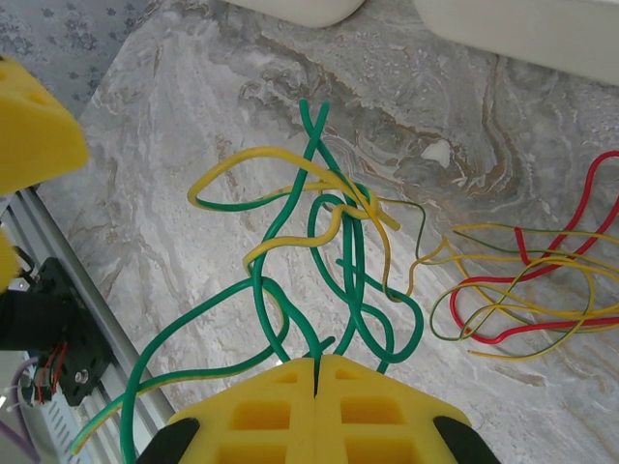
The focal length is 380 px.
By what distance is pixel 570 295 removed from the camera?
20.3 centimetres

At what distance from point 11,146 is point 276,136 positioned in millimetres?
253

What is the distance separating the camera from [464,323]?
22.6cm

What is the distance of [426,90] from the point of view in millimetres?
281

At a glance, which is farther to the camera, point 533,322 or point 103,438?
point 103,438

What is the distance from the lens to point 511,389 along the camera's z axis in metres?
0.206

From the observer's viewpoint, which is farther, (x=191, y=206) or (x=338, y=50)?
(x=191, y=206)

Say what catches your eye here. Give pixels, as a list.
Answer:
- green cable (353, 280)

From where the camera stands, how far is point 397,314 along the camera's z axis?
248 millimetres

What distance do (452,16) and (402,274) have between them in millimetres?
169

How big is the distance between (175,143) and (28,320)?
0.771ft

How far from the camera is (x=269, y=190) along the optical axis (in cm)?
33.3

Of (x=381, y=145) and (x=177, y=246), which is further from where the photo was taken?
(x=177, y=246)

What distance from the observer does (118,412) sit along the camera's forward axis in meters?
0.355

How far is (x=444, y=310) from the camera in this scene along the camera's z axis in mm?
234

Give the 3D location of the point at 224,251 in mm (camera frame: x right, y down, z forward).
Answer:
(-77, 17, 341)

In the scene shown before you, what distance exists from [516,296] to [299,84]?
25.5 cm

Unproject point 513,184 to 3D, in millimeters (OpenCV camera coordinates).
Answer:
(126, -30, 233)
